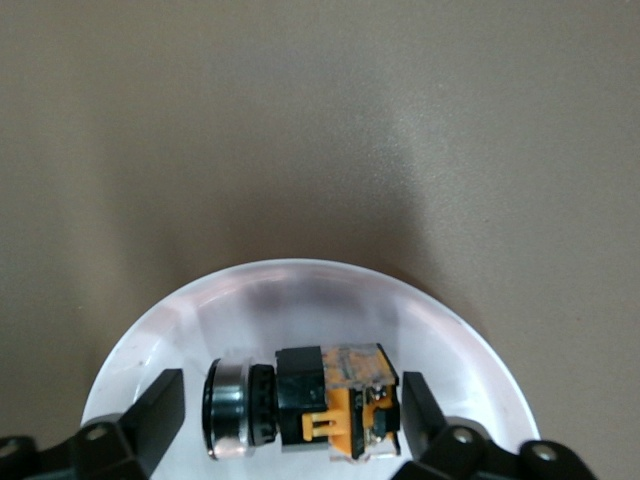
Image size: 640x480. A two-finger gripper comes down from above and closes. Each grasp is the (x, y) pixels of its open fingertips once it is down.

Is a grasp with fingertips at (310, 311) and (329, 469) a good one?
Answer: Yes

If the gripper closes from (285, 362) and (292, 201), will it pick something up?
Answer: No

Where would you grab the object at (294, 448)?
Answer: [[306, 316], [314, 466]]

